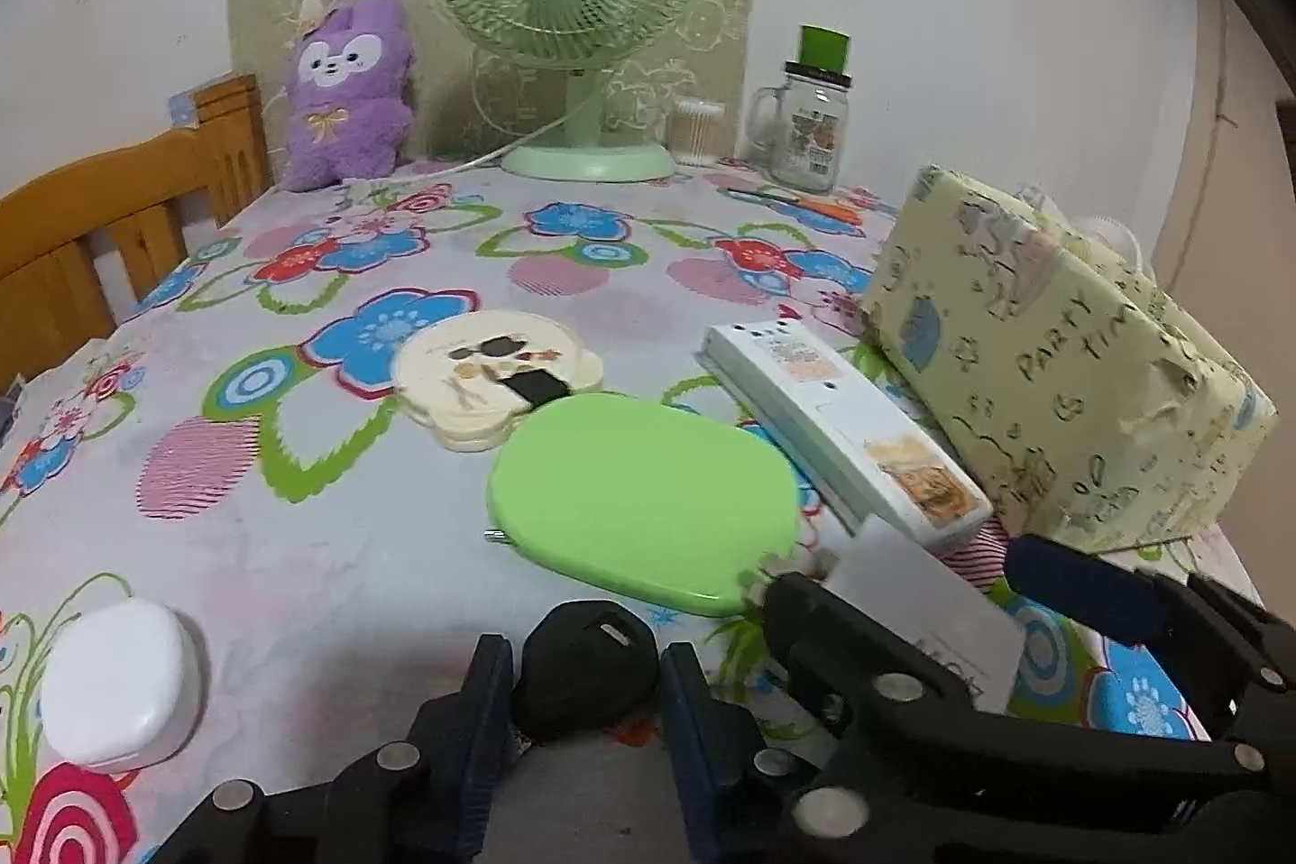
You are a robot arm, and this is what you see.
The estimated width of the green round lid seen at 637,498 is 3.5 inches.
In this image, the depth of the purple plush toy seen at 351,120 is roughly 15.5 inches.
